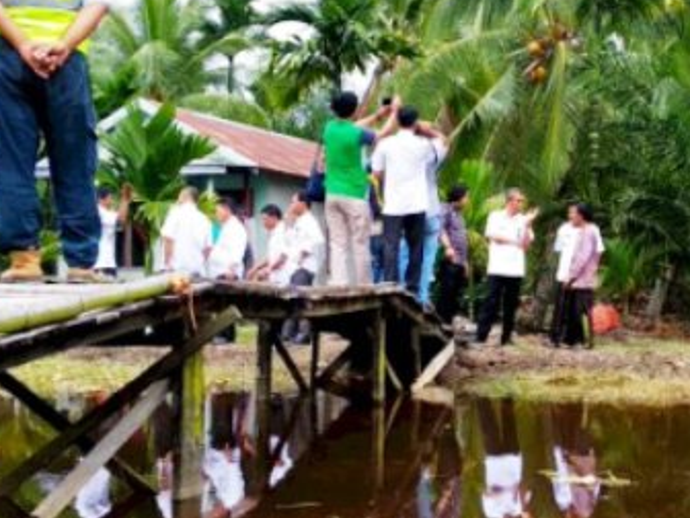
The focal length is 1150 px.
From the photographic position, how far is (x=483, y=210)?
1777 cm

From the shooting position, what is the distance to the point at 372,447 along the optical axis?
8543mm

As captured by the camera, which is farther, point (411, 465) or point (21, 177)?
point (411, 465)

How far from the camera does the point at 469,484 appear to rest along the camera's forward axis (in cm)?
705

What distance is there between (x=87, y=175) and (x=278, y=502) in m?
2.35

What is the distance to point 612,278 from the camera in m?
17.5

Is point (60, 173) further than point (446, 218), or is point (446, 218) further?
point (446, 218)

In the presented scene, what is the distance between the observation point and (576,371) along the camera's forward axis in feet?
41.2

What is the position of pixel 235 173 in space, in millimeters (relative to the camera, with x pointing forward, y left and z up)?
(20465, 1934, 1502)

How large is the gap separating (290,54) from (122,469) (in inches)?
566

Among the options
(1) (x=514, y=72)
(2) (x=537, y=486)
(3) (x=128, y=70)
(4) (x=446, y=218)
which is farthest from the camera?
(3) (x=128, y=70)

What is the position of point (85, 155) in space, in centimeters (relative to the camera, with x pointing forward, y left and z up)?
(530, 118, 47)

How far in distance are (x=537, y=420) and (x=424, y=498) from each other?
342 centimetres

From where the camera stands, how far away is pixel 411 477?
7278 millimetres

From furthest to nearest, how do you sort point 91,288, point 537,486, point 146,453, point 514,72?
point 514,72, point 146,453, point 537,486, point 91,288

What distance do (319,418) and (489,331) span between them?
18.4 feet

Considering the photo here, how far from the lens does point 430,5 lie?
22.6 m

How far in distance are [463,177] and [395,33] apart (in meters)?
4.03

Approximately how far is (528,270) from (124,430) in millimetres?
13323

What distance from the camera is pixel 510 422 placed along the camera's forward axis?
9741mm

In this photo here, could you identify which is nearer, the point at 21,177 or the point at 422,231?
the point at 21,177

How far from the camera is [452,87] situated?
18.5 meters

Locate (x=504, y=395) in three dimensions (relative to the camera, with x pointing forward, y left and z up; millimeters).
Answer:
(11385, -1593, -1366)
